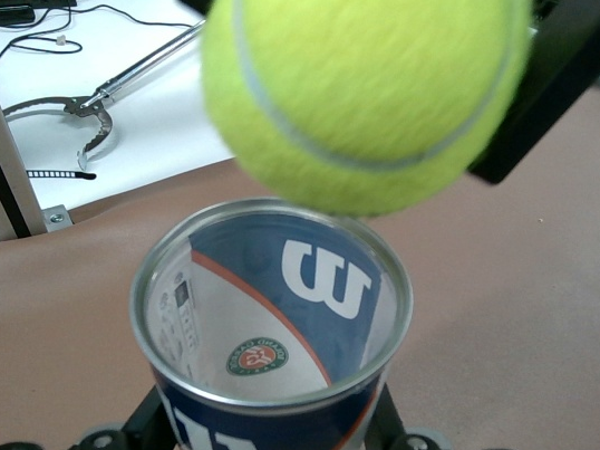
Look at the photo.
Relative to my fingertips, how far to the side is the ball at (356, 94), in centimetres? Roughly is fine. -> Probably 2 cm to the right.
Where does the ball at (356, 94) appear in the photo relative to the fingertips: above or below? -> The ball at (356, 94) appears above the fingertips in the photo.
